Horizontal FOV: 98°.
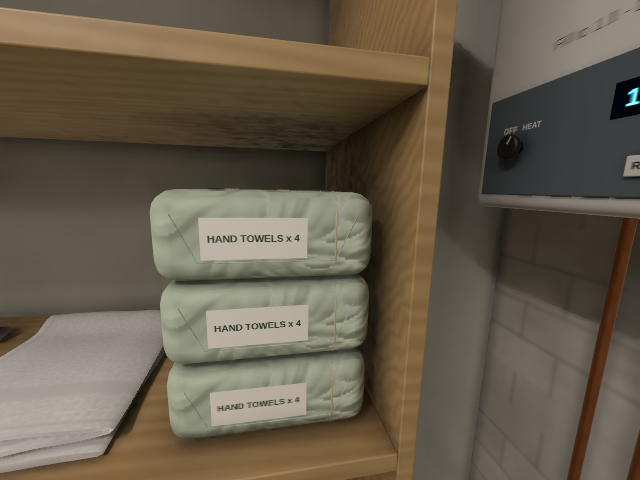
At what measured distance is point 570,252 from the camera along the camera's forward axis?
1.993 ft

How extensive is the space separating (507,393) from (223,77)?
98.7 cm

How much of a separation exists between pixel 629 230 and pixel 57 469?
2.691 feet

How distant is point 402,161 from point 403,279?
117 mm

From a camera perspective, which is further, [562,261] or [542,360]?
[542,360]

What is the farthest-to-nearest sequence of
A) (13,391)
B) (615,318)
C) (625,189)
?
(615,318) > (13,391) > (625,189)

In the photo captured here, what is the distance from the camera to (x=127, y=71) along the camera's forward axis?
212mm

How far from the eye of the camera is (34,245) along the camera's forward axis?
22.86 inches

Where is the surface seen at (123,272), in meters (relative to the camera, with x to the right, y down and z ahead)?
(-0.439, 0.073, 0.621)

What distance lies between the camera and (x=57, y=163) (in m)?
0.562

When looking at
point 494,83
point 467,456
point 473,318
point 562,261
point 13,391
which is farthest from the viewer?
point 467,456

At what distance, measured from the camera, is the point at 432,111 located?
233mm

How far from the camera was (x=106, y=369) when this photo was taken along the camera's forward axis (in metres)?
0.385

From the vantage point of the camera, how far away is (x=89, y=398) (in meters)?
0.330

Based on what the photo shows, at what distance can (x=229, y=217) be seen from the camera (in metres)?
0.257

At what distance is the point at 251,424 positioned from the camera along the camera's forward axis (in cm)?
30.1

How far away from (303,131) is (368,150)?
0.113 metres

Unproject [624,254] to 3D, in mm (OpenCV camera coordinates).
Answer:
(507, 24, 463)

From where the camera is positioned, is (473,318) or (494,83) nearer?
(494,83)

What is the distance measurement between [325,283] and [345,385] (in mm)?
121

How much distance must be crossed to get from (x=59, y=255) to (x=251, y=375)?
1.898 ft

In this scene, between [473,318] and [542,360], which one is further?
[473,318]

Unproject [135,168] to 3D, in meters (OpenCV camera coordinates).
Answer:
(-0.391, -0.152, 0.589)
